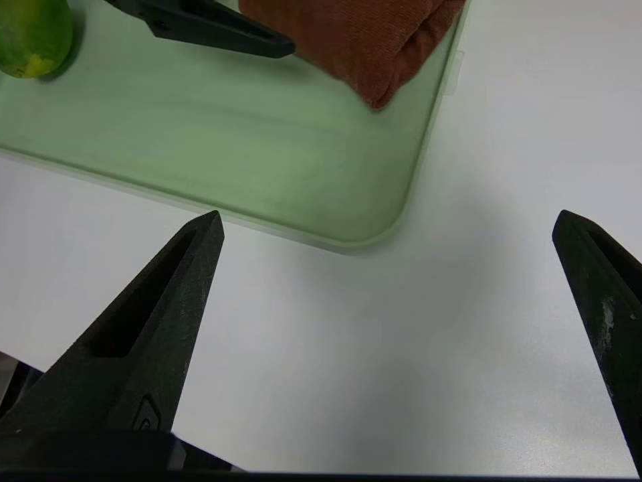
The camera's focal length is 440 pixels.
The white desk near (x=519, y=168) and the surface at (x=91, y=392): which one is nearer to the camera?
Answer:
the surface at (x=91, y=392)
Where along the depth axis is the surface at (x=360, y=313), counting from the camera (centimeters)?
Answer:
25.5 cm
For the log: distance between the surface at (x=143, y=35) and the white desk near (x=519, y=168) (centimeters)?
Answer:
30.2 cm
